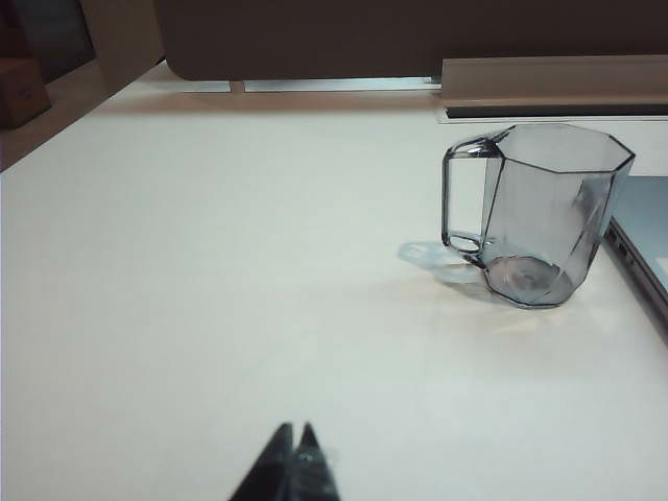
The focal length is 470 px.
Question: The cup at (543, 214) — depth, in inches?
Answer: around 10.9 in

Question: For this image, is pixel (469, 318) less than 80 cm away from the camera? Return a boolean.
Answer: true

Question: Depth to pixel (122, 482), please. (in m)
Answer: around 0.230 m

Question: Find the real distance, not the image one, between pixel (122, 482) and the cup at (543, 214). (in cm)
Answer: around 26.5 cm

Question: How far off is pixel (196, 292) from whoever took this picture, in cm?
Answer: around 34.9 cm

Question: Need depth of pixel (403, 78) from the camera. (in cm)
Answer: around 75.4 cm

